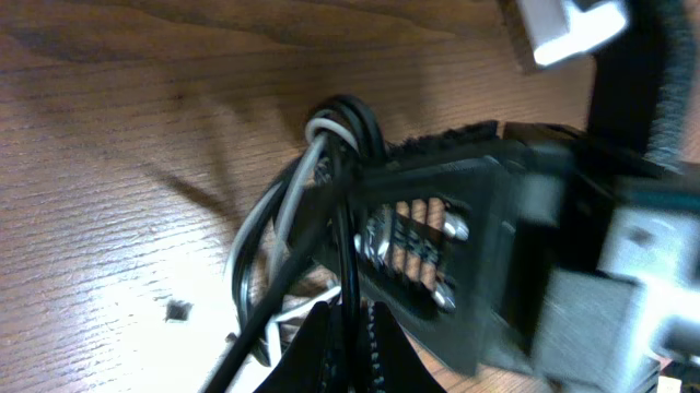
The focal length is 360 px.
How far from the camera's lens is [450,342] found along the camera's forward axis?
0.340 feet

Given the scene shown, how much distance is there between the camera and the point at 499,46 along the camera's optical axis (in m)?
0.239

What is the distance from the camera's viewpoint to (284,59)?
175 millimetres

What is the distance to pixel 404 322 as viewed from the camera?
11.1 cm

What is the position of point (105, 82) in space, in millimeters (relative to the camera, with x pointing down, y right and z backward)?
(-47, -100, -143)

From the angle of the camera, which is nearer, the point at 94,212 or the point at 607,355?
the point at 607,355

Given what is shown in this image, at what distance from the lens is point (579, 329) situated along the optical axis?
83mm

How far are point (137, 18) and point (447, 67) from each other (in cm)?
16.7

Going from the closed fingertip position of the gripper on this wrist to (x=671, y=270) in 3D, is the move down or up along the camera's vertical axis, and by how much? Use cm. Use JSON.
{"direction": "up", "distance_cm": 1.9}

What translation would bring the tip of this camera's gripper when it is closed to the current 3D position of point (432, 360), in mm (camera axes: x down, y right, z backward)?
(90, 61, -172)

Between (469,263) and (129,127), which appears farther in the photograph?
(129,127)

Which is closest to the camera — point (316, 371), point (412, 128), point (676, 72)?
point (316, 371)

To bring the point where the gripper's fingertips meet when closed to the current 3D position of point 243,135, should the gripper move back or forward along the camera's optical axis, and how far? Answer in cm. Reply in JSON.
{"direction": "forward", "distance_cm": 7.7}

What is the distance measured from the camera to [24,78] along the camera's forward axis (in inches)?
5.17

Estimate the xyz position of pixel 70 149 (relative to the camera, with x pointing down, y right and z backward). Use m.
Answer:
(-0.019, -0.114, -0.142)

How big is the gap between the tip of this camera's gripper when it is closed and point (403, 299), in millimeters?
24

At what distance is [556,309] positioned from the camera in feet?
0.283

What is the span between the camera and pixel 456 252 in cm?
10.0

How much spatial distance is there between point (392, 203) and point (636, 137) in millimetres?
72

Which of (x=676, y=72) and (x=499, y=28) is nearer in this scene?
(x=676, y=72)

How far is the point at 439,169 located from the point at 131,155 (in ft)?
0.430

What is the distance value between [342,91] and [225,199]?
0.274ft

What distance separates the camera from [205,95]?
161 mm

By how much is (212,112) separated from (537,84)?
231mm

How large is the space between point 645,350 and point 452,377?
234 millimetres

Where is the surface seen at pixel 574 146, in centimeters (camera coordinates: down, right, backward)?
(-1.4, 6.2, -9.9)

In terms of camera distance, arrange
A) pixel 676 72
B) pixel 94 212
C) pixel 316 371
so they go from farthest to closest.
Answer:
pixel 94 212, pixel 676 72, pixel 316 371
